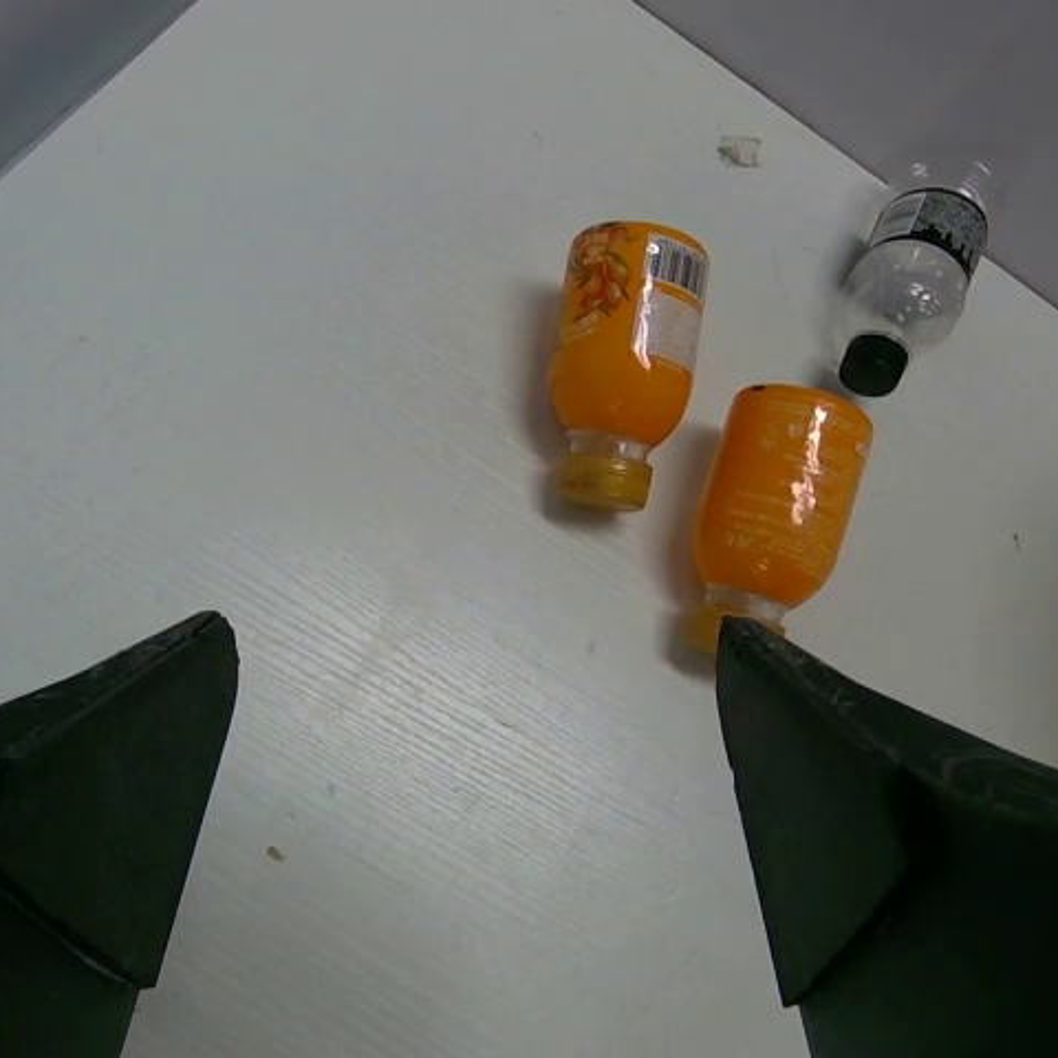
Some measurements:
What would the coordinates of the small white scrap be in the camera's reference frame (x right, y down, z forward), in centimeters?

(13.3, -21.9, 49.1)

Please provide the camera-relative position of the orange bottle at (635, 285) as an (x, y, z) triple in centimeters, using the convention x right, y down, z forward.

(5.5, -10.4, 35.7)

